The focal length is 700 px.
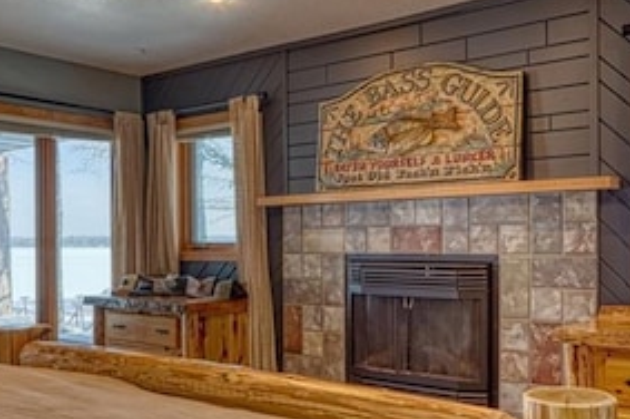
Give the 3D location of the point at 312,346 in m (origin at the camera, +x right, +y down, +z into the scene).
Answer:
(-0.02, 0.84, 4.23)

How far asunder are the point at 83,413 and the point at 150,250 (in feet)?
11.4

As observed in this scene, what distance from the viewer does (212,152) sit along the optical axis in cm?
506

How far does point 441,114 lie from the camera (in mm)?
3800

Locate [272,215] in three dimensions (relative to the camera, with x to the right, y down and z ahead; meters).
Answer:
(-0.28, 0.04, 4.50)

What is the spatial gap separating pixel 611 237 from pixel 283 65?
2.27 metres

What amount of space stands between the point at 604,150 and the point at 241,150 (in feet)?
7.21

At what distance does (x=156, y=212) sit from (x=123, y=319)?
3.02 ft

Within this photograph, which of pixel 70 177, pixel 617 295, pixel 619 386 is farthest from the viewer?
pixel 70 177

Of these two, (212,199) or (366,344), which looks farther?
(212,199)

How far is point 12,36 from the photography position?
4199 millimetres

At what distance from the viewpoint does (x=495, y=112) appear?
11.9 feet

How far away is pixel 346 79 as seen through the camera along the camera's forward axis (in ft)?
13.9

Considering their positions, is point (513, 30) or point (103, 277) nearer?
point (513, 30)

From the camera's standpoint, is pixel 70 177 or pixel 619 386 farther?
pixel 70 177

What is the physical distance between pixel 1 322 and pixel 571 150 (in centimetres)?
349

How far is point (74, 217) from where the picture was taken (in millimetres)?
4964

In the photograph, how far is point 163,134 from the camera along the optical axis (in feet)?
16.5

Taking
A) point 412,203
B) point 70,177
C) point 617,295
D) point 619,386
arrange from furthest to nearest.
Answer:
point 70,177 > point 412,203 > point 617,295 > point 619,386

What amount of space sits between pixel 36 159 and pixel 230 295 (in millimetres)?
1681

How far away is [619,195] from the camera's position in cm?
326

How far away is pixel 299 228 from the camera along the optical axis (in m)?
4.34

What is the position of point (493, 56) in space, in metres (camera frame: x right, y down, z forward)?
(0.91, -0.78, 3.69)
